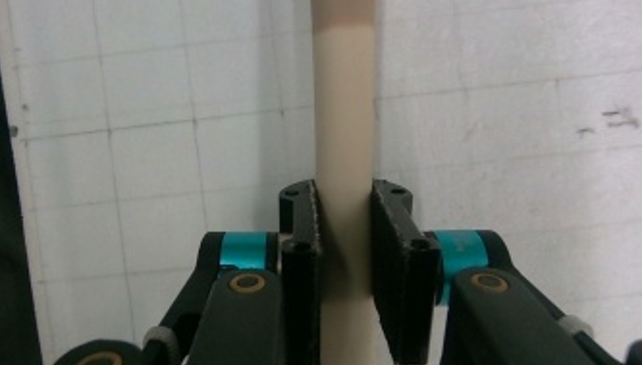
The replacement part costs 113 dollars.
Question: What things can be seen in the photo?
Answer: Black and teal gripper, pale rod-like object, white surface with grid lines

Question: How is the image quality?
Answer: Slightly soft and grainy, with muted lighting

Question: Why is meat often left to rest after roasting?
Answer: Resting helps the meat hold on to more of its juices when it is cut.

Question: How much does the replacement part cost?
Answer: 113 dollars

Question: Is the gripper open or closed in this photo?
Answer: The gripper's jaws are partly open, with a pale rod-like object between them.

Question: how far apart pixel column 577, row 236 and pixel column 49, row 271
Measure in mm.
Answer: 145

